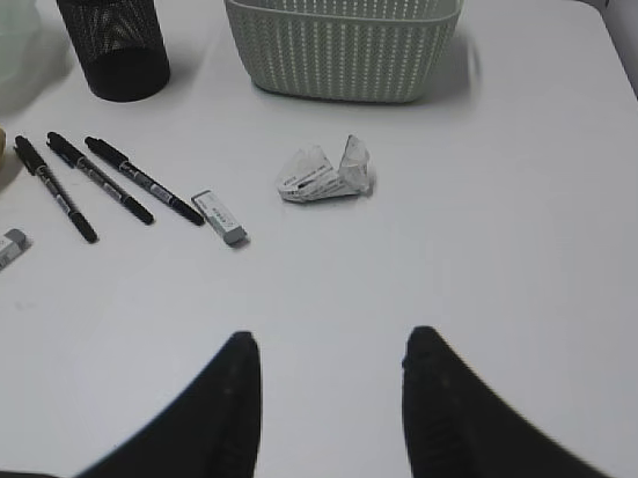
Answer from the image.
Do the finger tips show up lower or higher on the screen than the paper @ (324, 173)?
In the shot, the finger tips appear lower than the paper @ (324, 173).
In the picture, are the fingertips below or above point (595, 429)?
In the picture, the fingertips are above point (595, 429).
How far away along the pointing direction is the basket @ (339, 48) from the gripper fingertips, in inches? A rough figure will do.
15 inches.
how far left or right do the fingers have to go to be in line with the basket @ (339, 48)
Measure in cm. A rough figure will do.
Right 1 centimetre.
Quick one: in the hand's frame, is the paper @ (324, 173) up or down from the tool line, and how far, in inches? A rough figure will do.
Go 2 inches down.
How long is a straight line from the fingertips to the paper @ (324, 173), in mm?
322 millimetres.
